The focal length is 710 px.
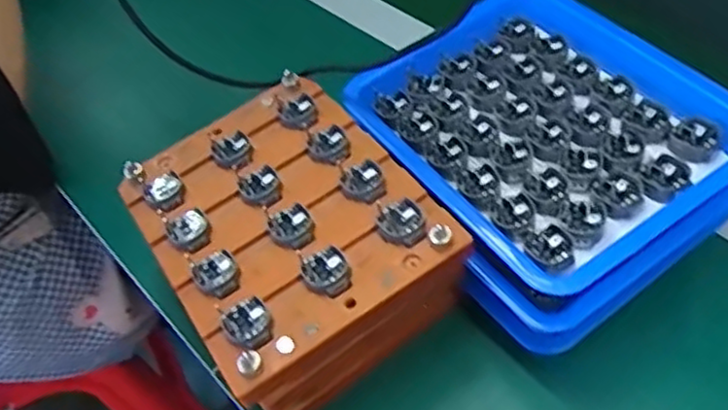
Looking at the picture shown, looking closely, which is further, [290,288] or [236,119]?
[236,119]

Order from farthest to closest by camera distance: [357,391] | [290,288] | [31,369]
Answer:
[31,369] → [357,391] → [290,288]

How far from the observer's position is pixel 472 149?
446 mm

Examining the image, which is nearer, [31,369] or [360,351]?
[360,351]

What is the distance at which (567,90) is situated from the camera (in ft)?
1.511

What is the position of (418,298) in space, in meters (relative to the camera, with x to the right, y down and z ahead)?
(0.031, 0.054, 0.408)

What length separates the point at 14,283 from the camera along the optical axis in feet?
2.366

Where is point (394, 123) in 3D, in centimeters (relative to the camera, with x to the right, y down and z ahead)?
(2.0, -5.3, 46.7)

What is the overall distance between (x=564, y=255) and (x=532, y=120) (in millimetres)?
102

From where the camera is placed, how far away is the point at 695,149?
0.416m

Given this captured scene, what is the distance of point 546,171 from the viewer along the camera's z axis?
1.387 feet

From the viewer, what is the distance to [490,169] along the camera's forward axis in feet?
1.419

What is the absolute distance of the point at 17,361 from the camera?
763 millimetres

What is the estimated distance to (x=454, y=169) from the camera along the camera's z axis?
0.438 metres

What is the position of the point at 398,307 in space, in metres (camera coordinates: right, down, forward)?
(0.019, 0.058, 0.397)

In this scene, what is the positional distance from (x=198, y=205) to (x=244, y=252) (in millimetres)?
48

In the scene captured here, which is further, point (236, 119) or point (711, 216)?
point (236, 119)

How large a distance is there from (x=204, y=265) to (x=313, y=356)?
0.086m

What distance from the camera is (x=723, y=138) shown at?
411 millimetres

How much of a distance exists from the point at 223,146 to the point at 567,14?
0.852 feet

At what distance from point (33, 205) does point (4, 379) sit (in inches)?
7.88

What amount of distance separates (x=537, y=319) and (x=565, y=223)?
0.056 metres

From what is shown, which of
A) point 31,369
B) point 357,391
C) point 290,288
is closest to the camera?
point 290,288
